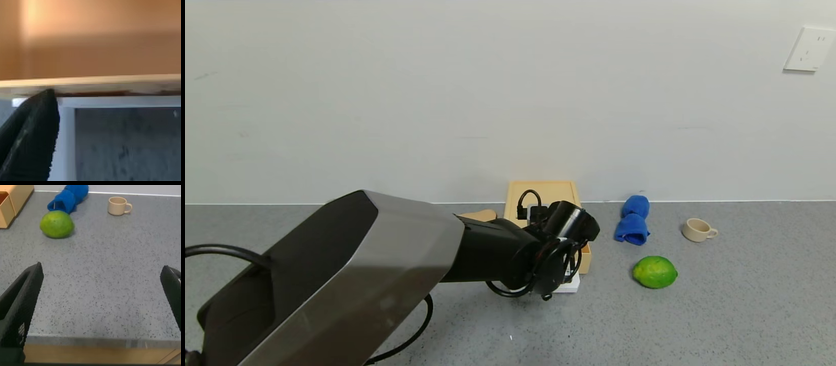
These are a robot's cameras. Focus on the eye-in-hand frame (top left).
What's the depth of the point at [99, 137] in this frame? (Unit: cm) 18.4 cm
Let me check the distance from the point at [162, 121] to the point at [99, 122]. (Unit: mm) 33 mm
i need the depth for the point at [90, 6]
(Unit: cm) 17.3 cm
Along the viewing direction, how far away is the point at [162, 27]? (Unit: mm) 164 mm
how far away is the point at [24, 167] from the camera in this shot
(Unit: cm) 9.3 cm
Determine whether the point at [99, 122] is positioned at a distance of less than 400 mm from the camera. yes
